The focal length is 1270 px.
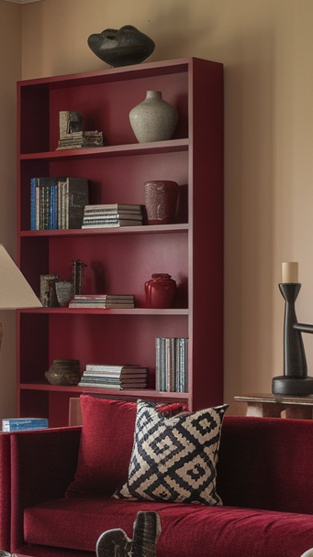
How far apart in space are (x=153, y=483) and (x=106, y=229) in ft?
6.99

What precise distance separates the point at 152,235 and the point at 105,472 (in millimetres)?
1981

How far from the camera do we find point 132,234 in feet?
22.3

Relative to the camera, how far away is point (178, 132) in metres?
6.60

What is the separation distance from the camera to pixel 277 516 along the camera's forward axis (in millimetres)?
4415

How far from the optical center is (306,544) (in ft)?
13.4

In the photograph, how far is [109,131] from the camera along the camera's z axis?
273 inches

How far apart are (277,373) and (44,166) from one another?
1935mm

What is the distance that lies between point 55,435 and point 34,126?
260 cm

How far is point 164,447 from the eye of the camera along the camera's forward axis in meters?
4.76

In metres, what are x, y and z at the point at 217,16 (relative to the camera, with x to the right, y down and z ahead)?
(0.30, -1.30, 6.53)

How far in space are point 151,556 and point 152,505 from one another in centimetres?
115

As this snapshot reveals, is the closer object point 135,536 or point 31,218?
point 135,536

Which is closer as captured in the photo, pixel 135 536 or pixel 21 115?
pixel 135 536

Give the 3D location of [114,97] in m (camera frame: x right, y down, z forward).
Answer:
(-0.23, -0.96, 6.92)

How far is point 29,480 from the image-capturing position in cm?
493

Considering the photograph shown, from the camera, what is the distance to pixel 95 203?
22.9ft

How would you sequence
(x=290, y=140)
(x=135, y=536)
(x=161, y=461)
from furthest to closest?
1. (x=290, y=140)
2. (x=161, y=461)
3. (x=135, y=536)

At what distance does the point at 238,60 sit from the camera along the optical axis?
6465 mm

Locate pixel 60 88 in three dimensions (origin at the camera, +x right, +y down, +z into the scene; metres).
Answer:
(-0.54, -1.05, 7.18)

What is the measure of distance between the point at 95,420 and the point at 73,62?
8.64ft

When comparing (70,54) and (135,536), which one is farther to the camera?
(70,54)

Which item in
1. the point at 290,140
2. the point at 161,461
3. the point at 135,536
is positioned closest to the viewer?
the point at 135,536
